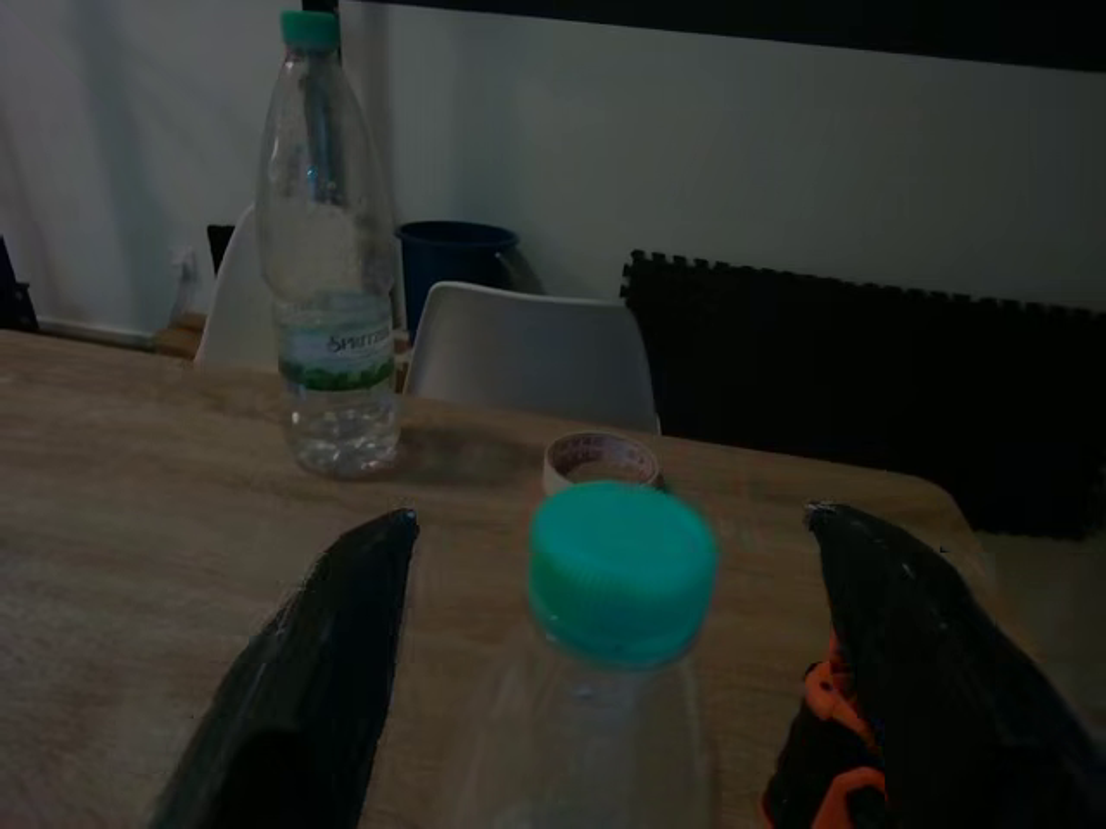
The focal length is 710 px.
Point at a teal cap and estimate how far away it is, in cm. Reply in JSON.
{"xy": [311, 30], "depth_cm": 36.7}
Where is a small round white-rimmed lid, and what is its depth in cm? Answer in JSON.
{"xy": [602, 460], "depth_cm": 54.1}
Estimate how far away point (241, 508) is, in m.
0.447
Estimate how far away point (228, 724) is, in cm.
6.9
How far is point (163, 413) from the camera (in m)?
0.547
